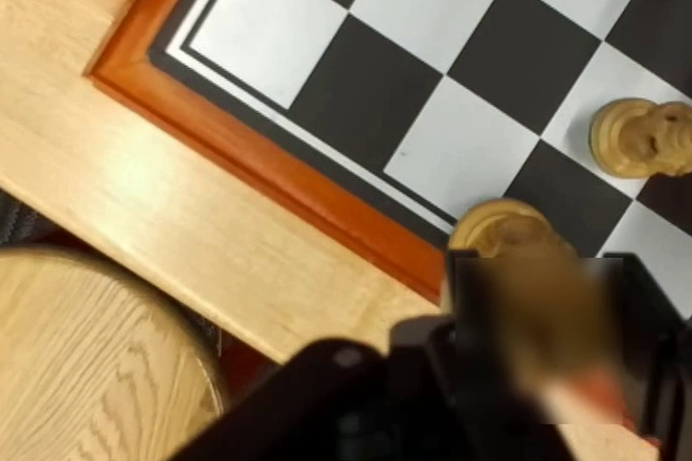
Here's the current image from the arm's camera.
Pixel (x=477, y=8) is 1.5 centimetres above the tabletop.
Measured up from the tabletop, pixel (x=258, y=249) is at 0.0 centimetres.
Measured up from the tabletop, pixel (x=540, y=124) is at 1.5 centimetres.
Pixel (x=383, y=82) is 1.7 centimetres above the tabletop.
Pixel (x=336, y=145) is 1.7 centimetres above the tabletop.
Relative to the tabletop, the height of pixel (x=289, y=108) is 1.8 centimetres.
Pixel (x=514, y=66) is 1.5 centimetres above the tabletop.
